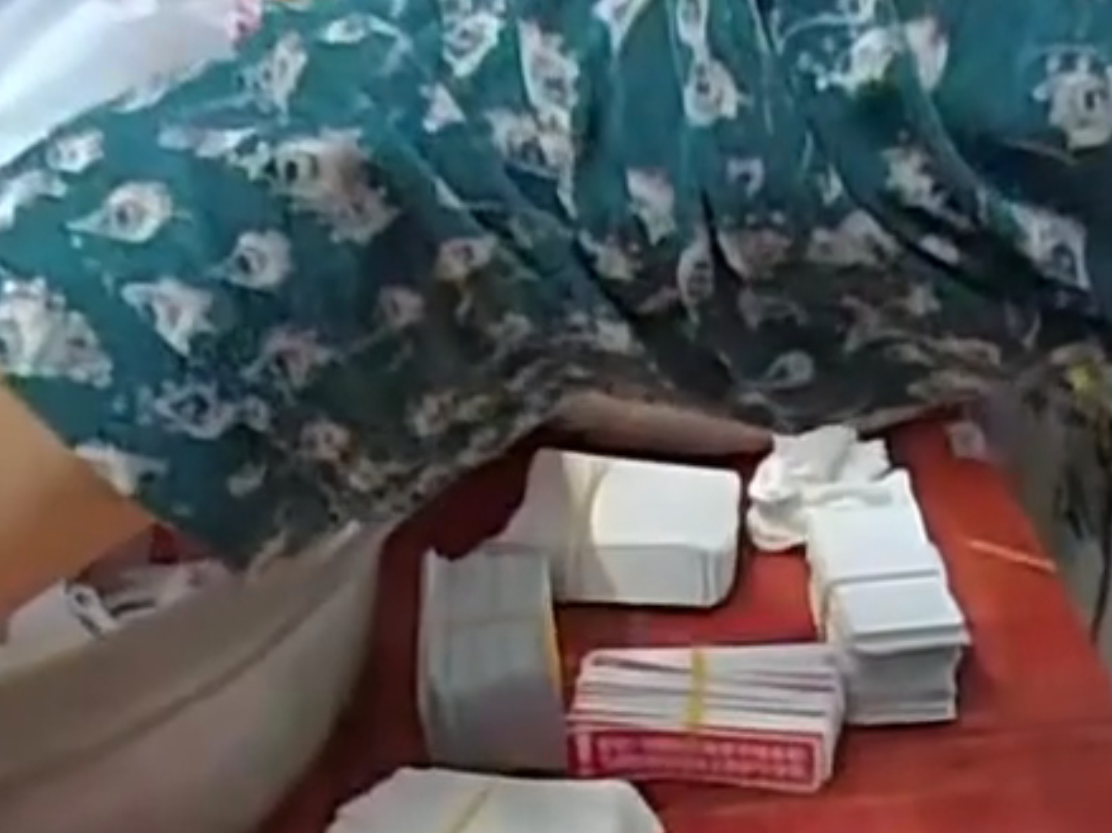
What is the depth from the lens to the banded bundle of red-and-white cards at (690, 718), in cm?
41.7
